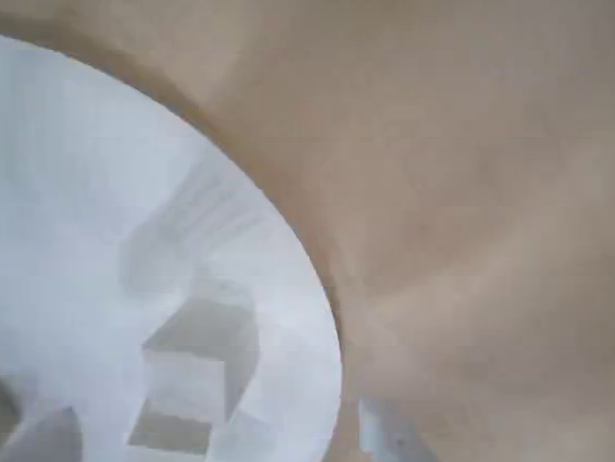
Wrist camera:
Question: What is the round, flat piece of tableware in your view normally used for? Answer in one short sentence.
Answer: It is normally used for holding or serving food.

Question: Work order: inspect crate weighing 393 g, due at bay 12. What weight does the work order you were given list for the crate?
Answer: 393 g

Question: What's the distance to the plate at <48, 175> from the camera position in cm? A rough figure will do. Leave out the unit.
Answer: 10

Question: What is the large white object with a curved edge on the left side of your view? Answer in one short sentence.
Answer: It looks like a round white plate.

Question: Calculate the distance from the spot at pixel <424, 191> to the plate at <48, 175>. Answer in cm. A rough figure will do. Leave out the unit.
Answer: 10

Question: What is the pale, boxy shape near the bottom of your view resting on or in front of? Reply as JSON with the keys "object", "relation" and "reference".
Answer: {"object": "pale boxy shape", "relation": "in front of", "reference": "white plate"}

Question: The spot at pixel <5, 425> is how far from the spot at pixel <367, 79> in cm? A rough figure will do. Leave out the unit.
Answer: 17

Question: What is the depth value of the spot at pixel <367, 79> in cm? A rough figure will do. Leave out the unit.
Answer: 9

